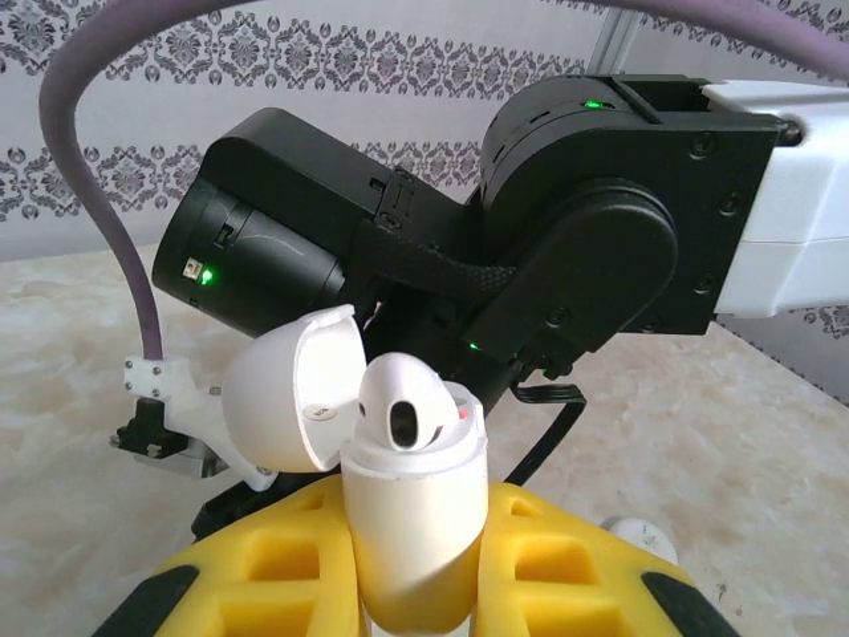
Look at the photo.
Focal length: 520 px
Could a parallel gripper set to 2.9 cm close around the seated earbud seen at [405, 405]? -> Yes.
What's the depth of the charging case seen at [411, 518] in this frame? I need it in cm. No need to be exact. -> 7 cm.
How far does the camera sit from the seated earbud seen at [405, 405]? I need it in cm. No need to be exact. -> 7 cm.
